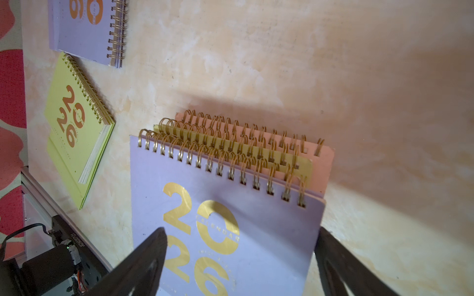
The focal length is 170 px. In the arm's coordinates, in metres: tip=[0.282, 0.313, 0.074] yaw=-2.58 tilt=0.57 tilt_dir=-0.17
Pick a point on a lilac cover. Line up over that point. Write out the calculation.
Lilac cover: pixel (267, 265)
Going straight down, the gripper lands at: (246, 227)
Offset right in the image ≈ 0.014 m
Offset up in the image ≈ -0.019 m
Image right, in the arm's axes = (cos(yaw), sin(yaw)) = (cos(-2.58), sin(-2.58)) = (-0.846, -0.533)
Image up, in the arm's axes = (-sin(yaw), cos(yaw)) = (0.533, -0.846)
Move = offset right * image right + offset up * image up = 0.014 * (-0.846, -0.533) + (-0.019) * (0.533, -0.846) = (-0.022, 0.009) m
Target = tip + move = (0.282, 0.313) + (-0.022, 0.009) = (0.260, 0.322) m
Distance to move = sqrt((-0.022)^2 + 0.009^2) = 0.024 m
Lined up already (within 0.02 m)? 0.024 >= 0.02, so no
